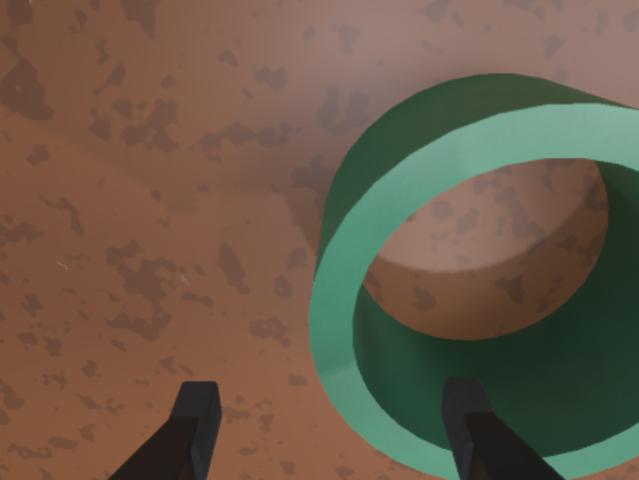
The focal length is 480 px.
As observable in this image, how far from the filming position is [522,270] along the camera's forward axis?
0.484 ft

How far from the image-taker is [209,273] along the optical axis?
155 millimetres

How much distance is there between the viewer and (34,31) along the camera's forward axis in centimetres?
12.7

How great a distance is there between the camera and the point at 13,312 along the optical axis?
0.17m

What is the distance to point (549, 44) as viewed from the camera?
12.0cm

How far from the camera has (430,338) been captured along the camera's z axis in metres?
0.16

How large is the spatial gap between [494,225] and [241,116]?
0.263ft

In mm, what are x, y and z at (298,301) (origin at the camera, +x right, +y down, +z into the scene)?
(-7, 20, 157)

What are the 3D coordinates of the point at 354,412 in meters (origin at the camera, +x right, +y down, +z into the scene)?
(0.008, 0.041, 0.113)

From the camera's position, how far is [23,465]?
199 millimetres

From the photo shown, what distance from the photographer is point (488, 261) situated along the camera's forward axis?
147mm

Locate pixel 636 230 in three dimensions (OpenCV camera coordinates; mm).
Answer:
(83, -2, 123)

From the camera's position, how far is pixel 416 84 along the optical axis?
12.6cm
